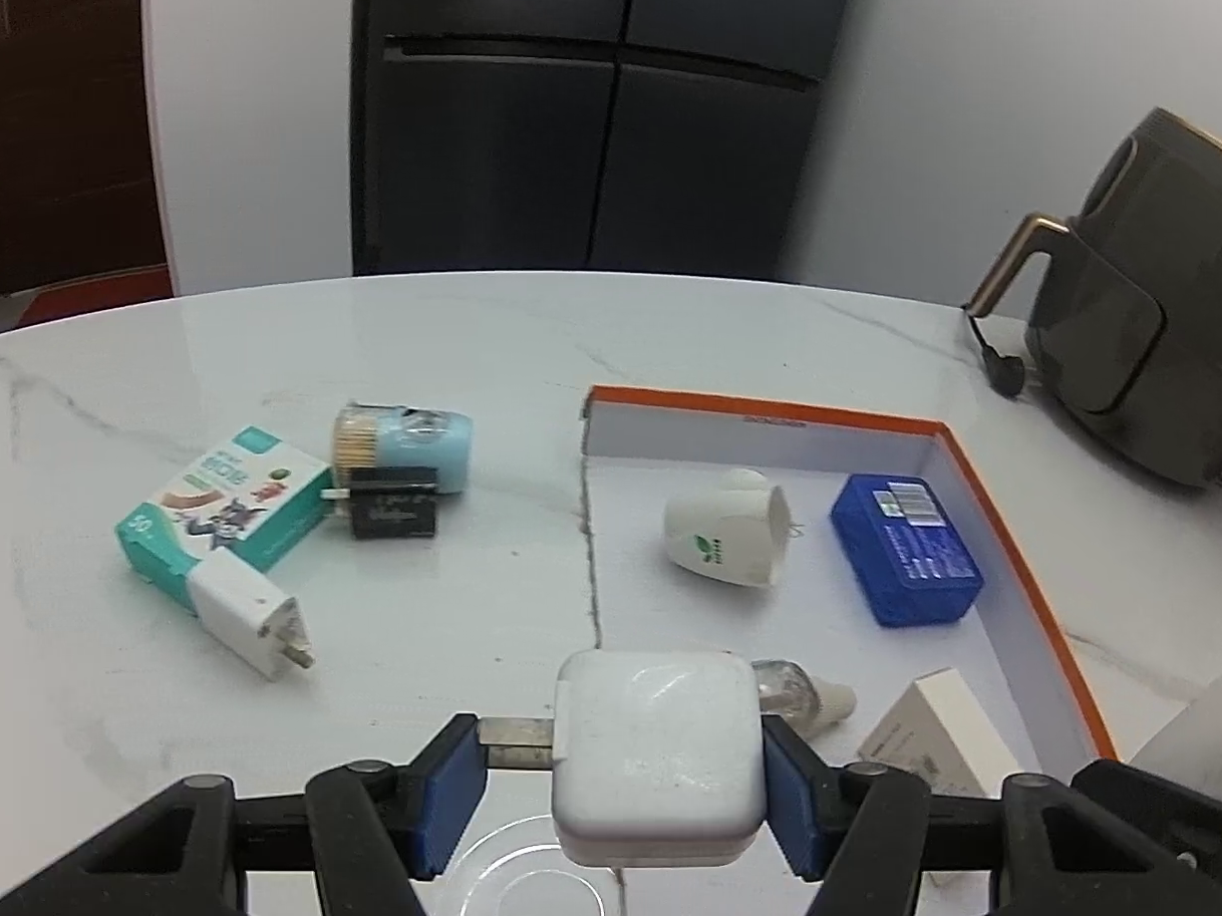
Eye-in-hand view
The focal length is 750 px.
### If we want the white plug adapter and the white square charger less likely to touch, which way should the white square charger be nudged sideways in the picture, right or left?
right

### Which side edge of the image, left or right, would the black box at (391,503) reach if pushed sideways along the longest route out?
right

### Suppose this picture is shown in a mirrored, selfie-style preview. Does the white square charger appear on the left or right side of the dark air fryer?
right

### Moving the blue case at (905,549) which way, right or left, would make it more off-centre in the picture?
right

